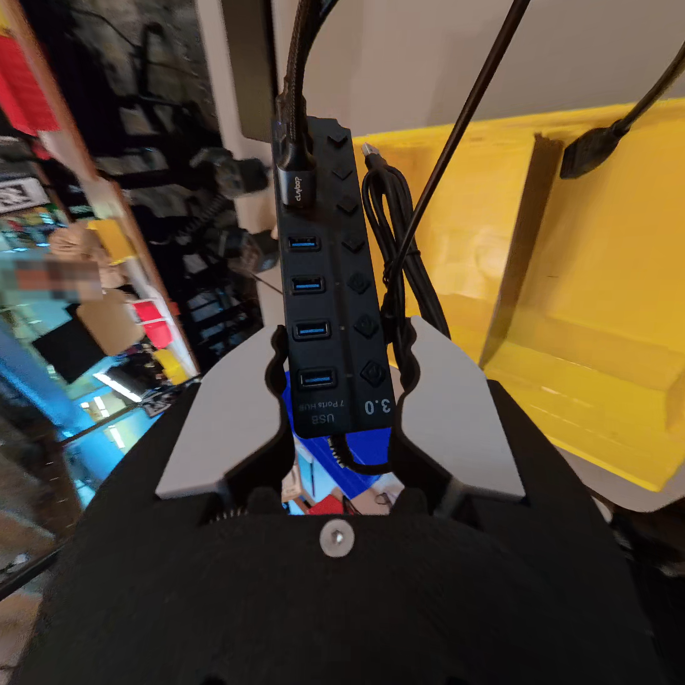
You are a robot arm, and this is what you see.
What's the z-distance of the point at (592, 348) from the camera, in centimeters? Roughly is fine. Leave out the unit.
27

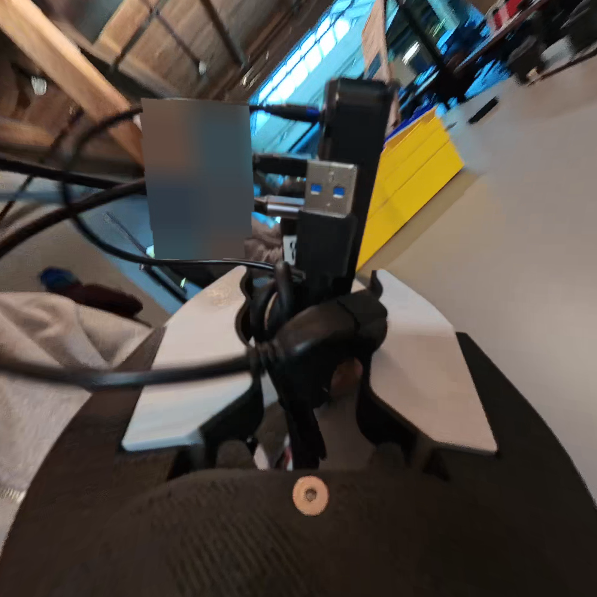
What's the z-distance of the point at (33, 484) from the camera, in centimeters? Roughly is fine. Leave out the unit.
6

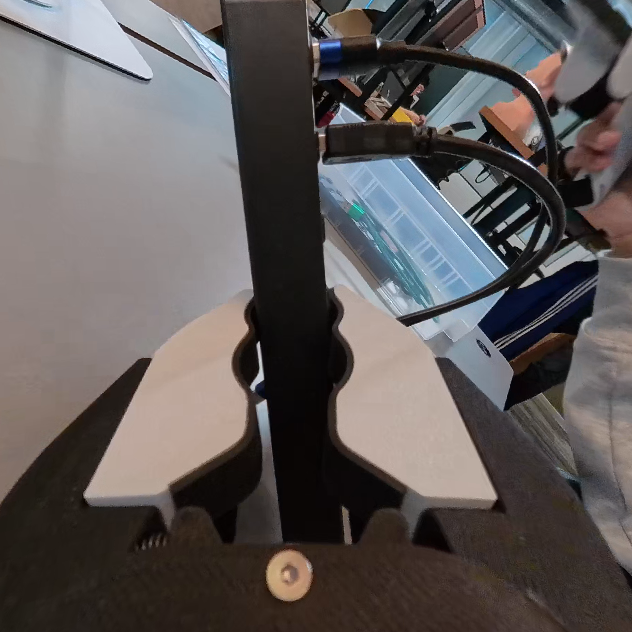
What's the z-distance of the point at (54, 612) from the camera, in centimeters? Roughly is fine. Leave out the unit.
5

